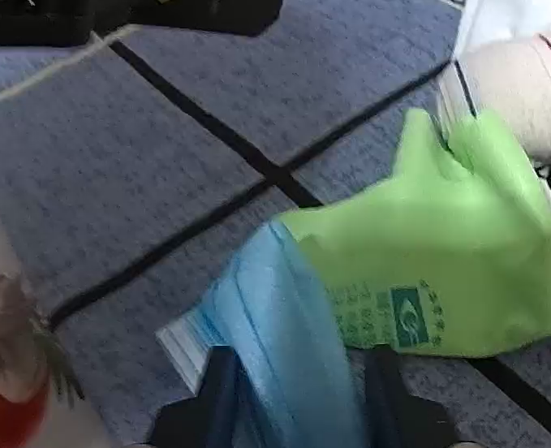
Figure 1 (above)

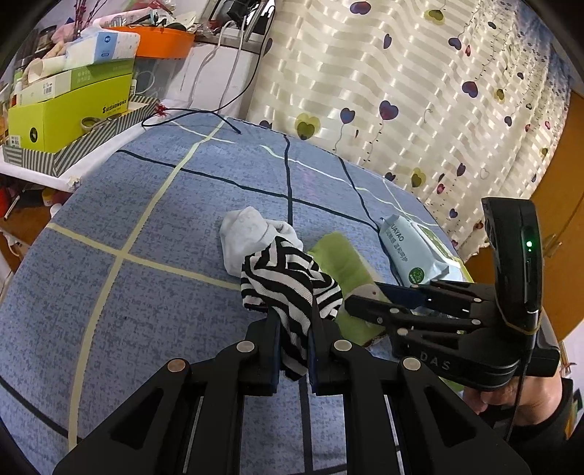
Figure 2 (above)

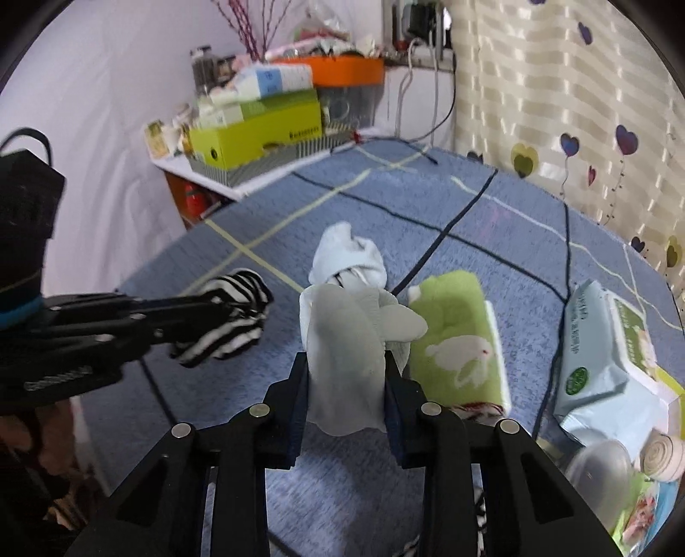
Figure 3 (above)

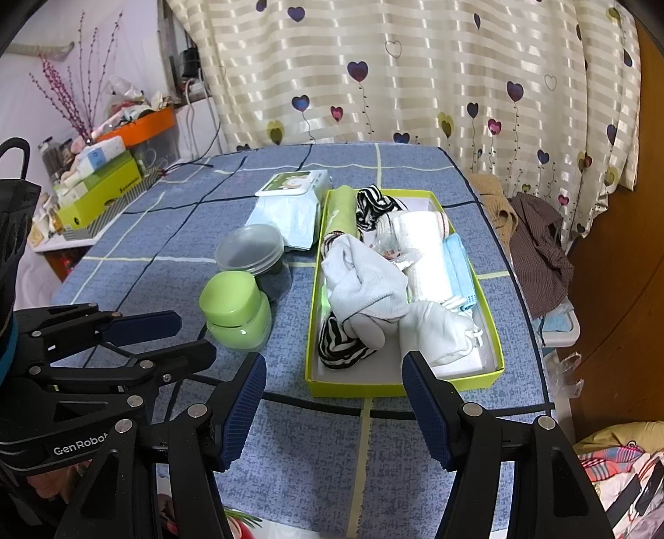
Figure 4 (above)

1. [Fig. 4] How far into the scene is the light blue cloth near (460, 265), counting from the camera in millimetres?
239 millimetres
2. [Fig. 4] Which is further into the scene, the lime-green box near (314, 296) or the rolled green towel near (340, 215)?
the rolled green towel
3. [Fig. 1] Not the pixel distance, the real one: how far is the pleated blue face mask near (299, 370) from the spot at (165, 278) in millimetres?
73 millimetres
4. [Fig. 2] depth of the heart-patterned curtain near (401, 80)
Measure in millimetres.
482 millimetres
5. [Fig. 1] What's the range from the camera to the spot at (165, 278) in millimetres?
167 millimetres
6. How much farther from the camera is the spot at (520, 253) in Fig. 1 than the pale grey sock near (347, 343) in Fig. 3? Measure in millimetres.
31 millimetres
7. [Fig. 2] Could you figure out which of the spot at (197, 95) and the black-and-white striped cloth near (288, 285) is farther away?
the spot at (197, 95)
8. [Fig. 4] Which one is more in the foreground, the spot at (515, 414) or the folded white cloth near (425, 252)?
the spot at (515, 414)
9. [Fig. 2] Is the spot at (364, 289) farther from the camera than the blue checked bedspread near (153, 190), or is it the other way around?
the blue checked bedspread near (153, 190)
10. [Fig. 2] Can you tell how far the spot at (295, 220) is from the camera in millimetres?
289 millimetres
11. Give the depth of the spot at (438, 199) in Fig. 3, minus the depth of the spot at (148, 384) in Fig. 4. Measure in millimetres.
245 millimetres
